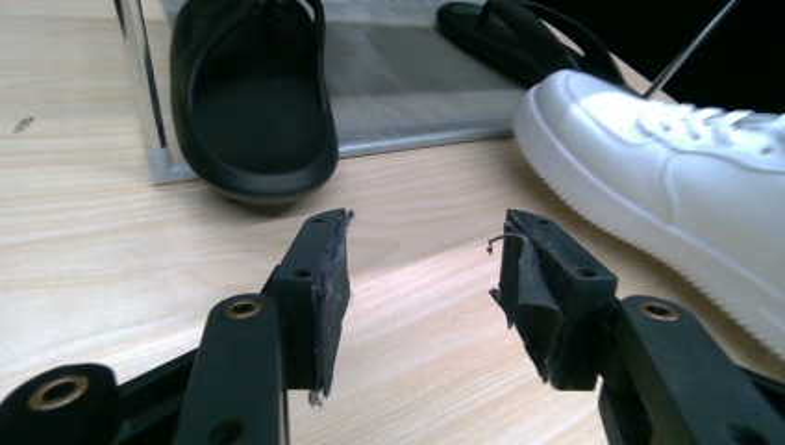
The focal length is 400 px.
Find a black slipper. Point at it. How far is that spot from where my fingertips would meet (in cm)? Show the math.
Where the fingertips would meet: pixel (426, 249), depth ~ 11.4 cm
Black slipper: pixel (252, 114), depth ~ 24.5 cm
Forward = object depth - fingertip depth = 24.5 - 11.4 = 13.1 cm
Right of the fingertips ~ -9.5 cm
Down from the fingertips ~ -7.4 cm
Straight-line distance = sqrt(forward**2 + right**2 + down**2) = sqrt(13.1**2 + (-9.5)**2 + (-7.4)**2) = 17.8 cm
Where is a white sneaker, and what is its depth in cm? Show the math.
Pixel: (665, 171)
Edges: (641, 245), (736, 111)
Size in the image = sqrt((736 - 641)**2 + (245 - 111)**2) = 164 px
Physical size ~ 10.3 cm
Depth = focal length * physical size / size in the image = 400 * 10.3 / 164 = 25.1 cm
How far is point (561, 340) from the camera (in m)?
0.078
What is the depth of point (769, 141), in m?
0.230
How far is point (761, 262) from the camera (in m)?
0.214
